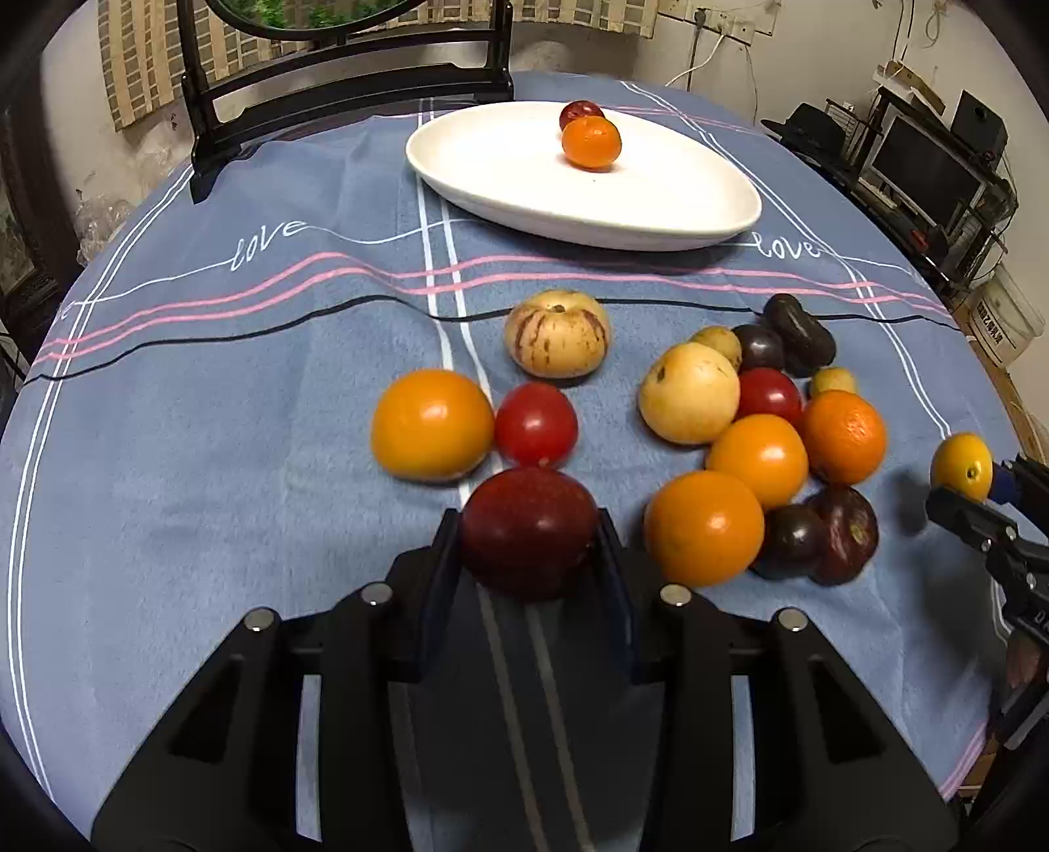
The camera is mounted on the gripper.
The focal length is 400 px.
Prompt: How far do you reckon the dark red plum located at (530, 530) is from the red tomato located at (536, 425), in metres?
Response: 0.04 m.

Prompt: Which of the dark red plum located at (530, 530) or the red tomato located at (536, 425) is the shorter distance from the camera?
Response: The dark red plum.

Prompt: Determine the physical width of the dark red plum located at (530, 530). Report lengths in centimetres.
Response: 3 cm.

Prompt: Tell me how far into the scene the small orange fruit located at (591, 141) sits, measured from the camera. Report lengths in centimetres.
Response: 24 cm.

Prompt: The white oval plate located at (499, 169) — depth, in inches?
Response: 10 in.

